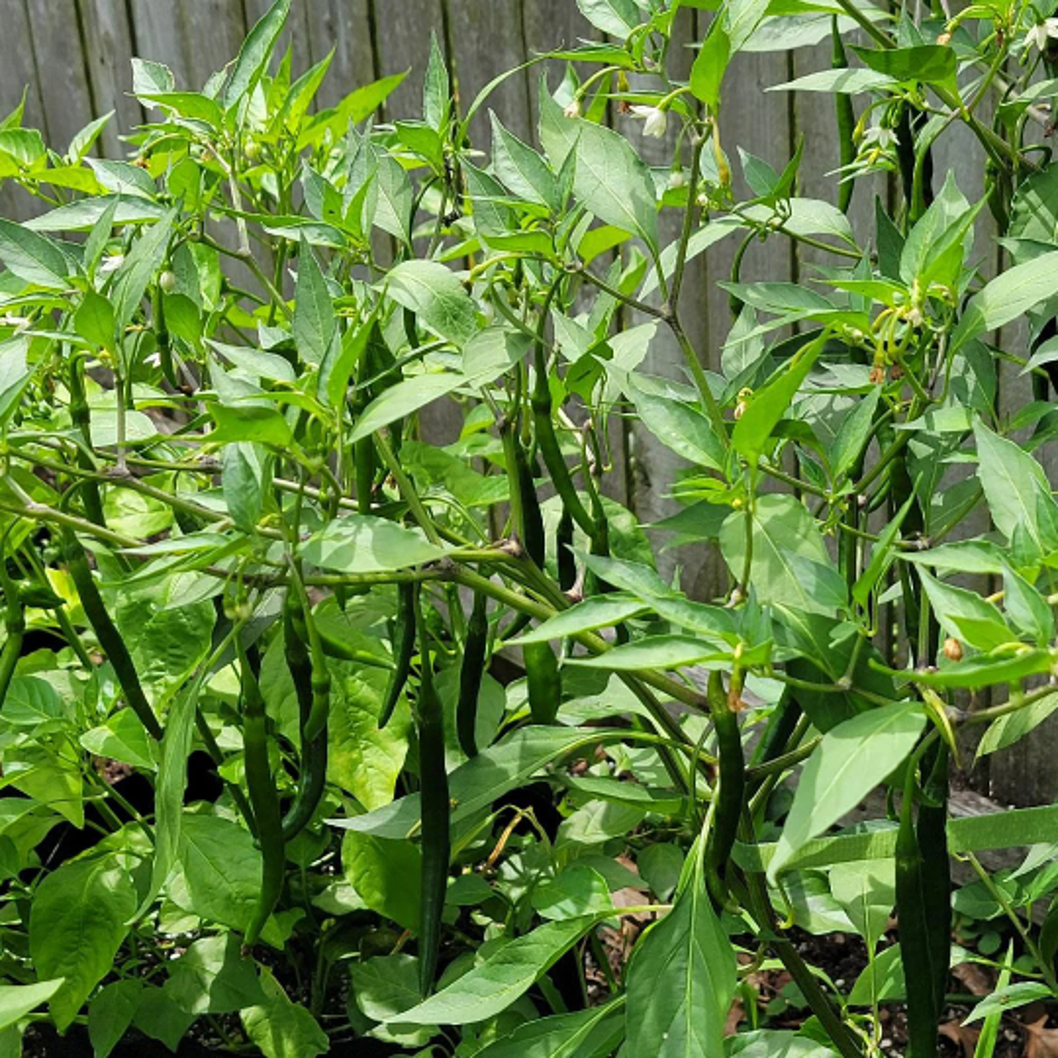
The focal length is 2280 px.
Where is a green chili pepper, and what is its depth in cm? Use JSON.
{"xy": [432, 810], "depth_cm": 83.2}
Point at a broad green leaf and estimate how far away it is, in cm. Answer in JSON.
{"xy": [480, 778], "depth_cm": 84.7}
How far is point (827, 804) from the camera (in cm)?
64.2
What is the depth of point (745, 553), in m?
0.761
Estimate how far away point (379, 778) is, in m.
0.990
